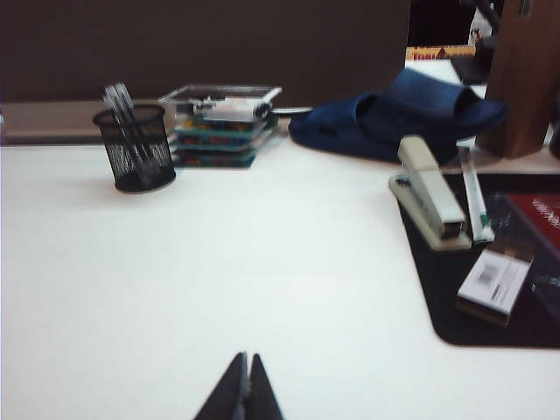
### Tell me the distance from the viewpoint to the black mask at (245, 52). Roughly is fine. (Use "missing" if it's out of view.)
missing

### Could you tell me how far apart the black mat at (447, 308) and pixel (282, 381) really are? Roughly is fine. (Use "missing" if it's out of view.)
15 cm

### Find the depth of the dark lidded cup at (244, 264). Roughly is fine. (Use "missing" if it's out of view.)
missing

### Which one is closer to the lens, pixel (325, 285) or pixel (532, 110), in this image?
pixel (325, 285)

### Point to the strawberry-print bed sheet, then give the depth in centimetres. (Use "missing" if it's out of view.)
missing

